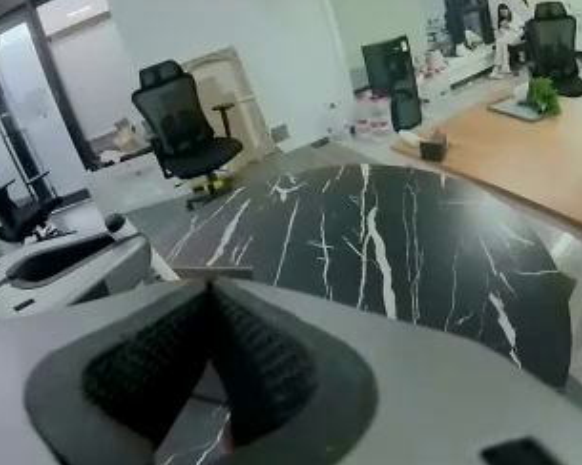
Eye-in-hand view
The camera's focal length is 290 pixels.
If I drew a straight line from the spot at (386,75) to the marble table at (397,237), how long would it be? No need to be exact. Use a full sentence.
The spot at (386,75) and the marble table at (397,237) are 3.1m apart.
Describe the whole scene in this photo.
This is an indoor office or workshop seen from a gripper's camera, with the grey and black gripper filling the bottom of the view. Ahead is a dark tabletop with white marble-like veins, and beyond it are black office chairs and a wooden table. Bottles and other items sit on the floor and along the wall in the background.
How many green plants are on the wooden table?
One
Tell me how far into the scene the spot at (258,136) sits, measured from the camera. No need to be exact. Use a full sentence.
Looking through the camera, the spot at (258,136) is about 3.1m away.
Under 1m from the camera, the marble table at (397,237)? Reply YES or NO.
YES
